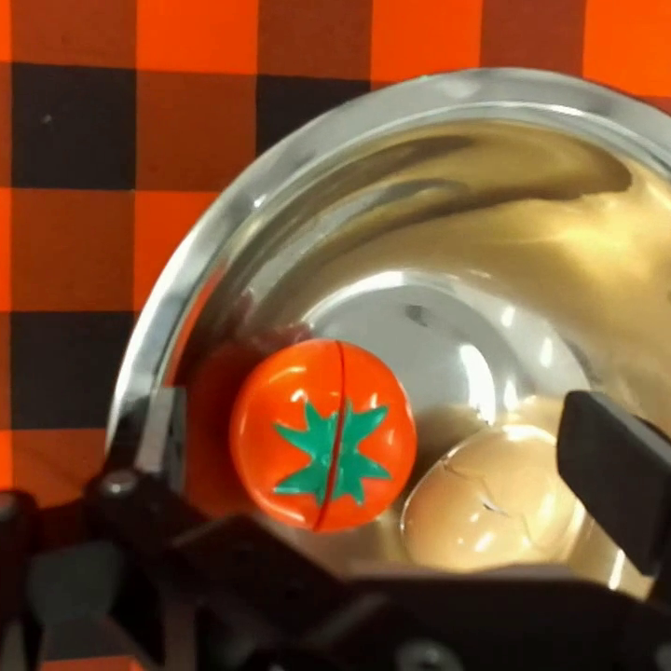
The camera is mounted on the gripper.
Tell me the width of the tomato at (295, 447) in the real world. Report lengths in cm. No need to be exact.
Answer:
About 6 cm across.
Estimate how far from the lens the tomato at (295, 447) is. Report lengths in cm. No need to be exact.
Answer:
Roughly 20 cm.
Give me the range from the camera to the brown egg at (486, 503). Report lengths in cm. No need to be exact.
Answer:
22 cm.
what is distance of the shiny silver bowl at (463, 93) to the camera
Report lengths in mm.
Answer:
168 mm, roughly.
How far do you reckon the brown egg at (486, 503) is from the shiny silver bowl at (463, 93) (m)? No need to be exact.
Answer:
0.13 m
